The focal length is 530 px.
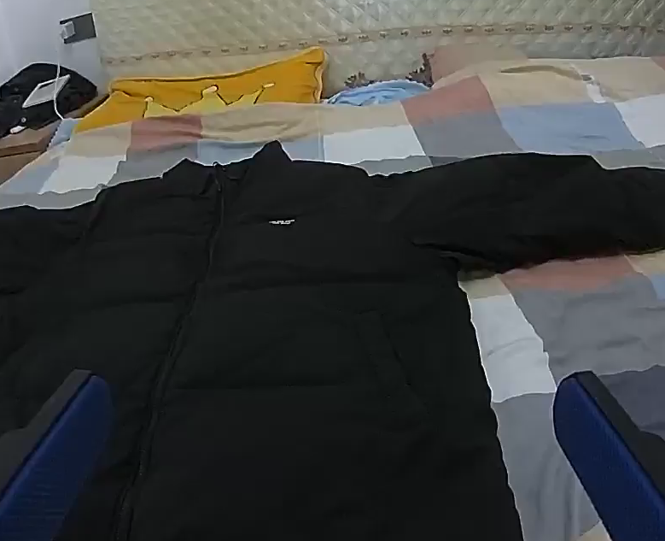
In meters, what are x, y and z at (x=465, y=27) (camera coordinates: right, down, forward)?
(0.345, -0.617, 1.219)

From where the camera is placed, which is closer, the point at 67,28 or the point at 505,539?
the point at 505,539

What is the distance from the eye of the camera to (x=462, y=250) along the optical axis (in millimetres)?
611

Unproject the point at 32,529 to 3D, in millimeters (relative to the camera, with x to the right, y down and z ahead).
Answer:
(-53, 47, 74)

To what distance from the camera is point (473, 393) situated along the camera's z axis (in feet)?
1.341

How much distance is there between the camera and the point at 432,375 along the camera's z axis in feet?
1.427

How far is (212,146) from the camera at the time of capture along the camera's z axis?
41.56 inches

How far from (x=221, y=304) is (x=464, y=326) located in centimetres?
24.7

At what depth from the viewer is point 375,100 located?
117.3 cm

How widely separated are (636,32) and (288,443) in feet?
4.461

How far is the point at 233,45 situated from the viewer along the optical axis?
1.325m

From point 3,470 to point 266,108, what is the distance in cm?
108.3

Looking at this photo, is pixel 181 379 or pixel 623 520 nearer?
pixel 623 520

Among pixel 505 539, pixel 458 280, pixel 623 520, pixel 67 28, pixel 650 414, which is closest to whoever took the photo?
pixel 623 520

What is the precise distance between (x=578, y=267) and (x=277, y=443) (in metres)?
0.428

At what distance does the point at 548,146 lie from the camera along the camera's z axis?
2.907 feet

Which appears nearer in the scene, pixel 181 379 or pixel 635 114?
pixel 181 379

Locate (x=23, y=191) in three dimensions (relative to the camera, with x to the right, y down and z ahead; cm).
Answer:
(-67.5, -15.8, 99.8)

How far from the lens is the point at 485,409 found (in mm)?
396

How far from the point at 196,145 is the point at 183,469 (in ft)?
2.737

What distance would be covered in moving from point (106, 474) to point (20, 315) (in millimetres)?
311

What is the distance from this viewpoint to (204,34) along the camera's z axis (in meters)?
1.316

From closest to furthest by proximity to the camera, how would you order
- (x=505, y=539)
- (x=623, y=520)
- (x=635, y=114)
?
1. (x=623, y=520)
2. (x=505, y=539)
3. (x=635, y=114)
